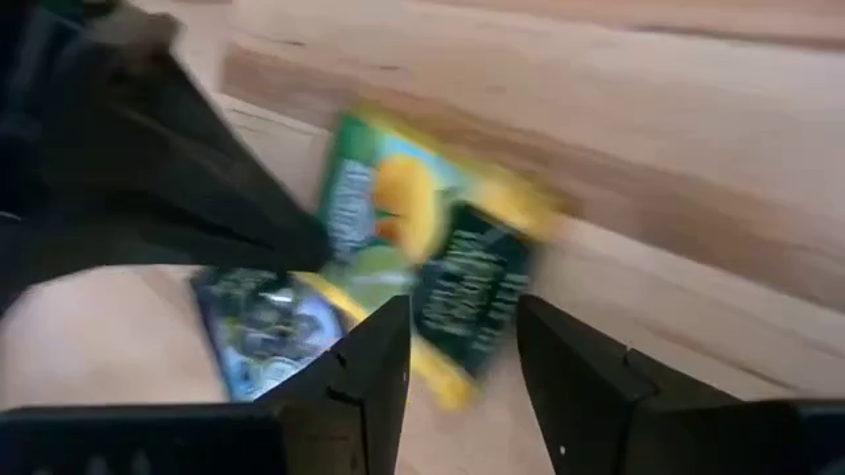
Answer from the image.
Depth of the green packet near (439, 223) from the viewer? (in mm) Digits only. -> 112
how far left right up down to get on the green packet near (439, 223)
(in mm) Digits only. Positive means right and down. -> [-8, -20]
